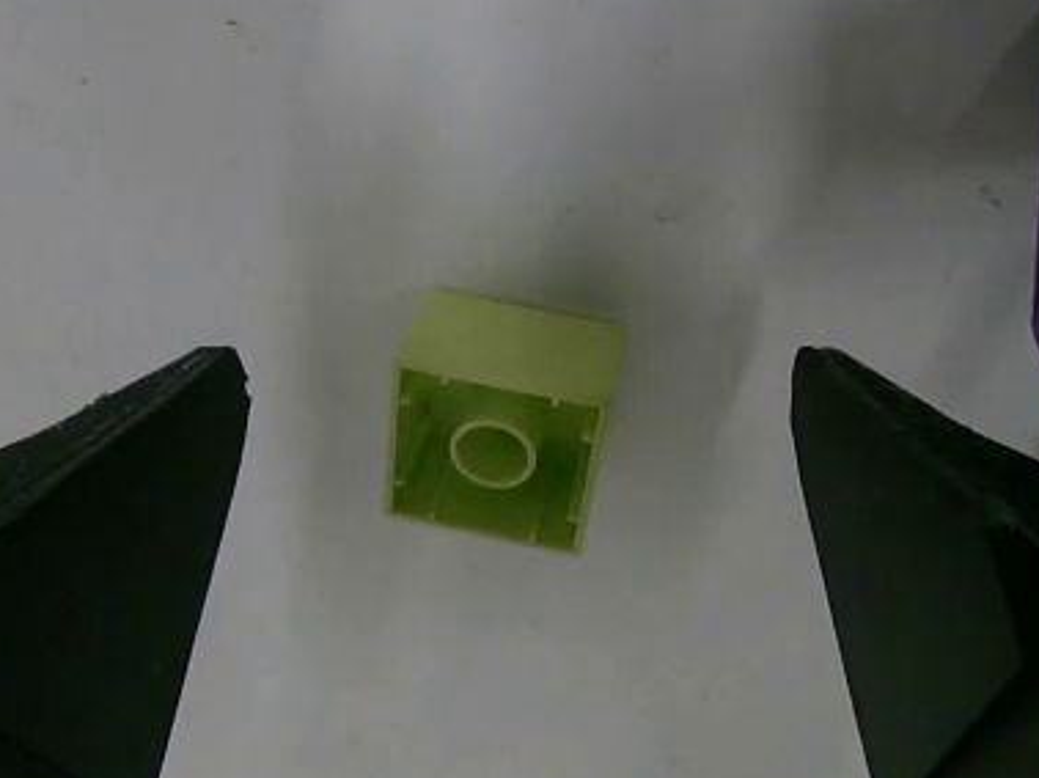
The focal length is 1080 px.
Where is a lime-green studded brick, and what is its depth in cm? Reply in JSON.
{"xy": [504, 391], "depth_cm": 16.3}
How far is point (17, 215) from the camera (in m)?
0.181
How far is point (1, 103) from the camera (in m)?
0.170
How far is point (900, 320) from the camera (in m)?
0.164
